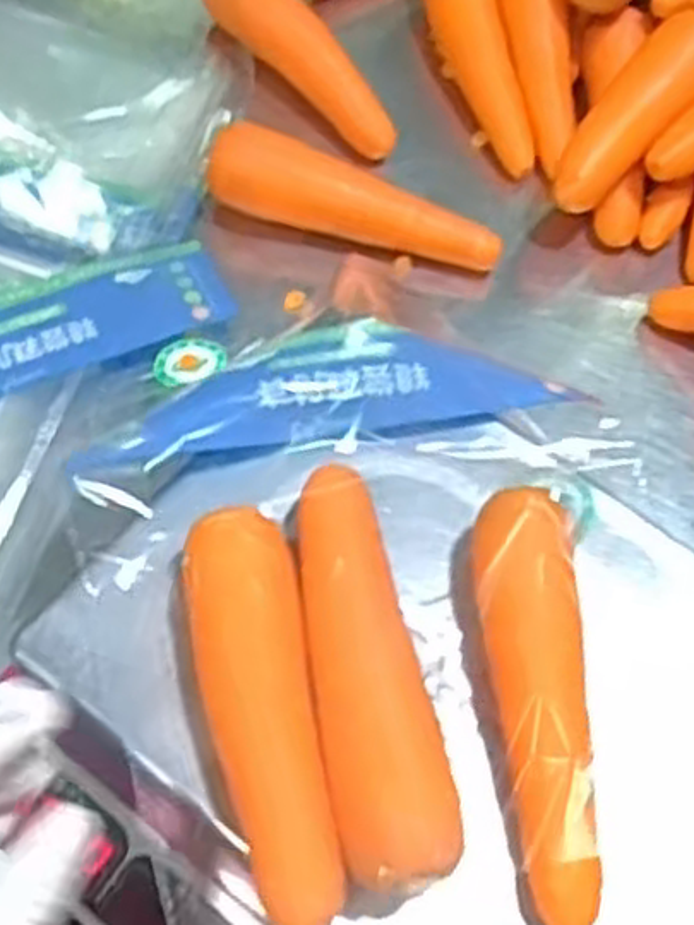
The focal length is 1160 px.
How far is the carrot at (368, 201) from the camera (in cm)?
70.6
